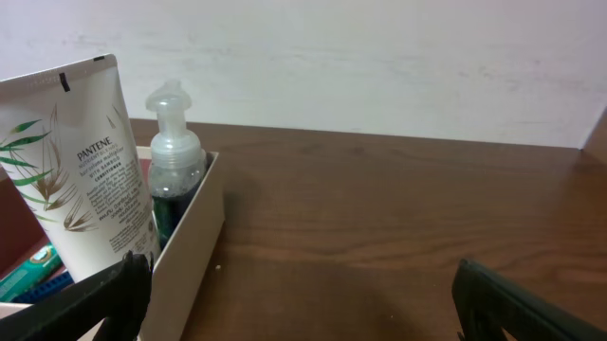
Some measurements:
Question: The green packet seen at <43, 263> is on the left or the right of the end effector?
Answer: Left

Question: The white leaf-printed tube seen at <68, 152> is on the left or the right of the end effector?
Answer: Left

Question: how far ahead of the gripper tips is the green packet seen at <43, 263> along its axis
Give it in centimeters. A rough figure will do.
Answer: ~15 cm

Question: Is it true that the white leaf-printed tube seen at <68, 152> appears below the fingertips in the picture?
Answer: No

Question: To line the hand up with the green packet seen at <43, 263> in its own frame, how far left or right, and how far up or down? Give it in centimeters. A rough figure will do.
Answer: Left 24 cm; down 13 cm

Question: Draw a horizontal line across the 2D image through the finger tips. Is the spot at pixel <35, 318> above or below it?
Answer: Below

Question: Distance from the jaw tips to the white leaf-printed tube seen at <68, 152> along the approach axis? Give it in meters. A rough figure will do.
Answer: ~0.06 m

